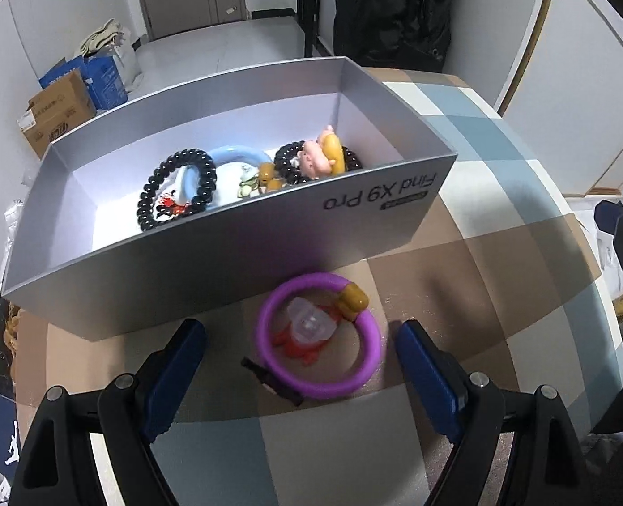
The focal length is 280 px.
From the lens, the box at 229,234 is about 3.1 in away.
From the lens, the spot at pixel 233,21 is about 62.1 in away.
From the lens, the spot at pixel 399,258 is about 5.4 in away.
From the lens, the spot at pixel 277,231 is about 3.4 in away.
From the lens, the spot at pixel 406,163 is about 3.2 in away.
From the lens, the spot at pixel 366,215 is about 3.9 in away.
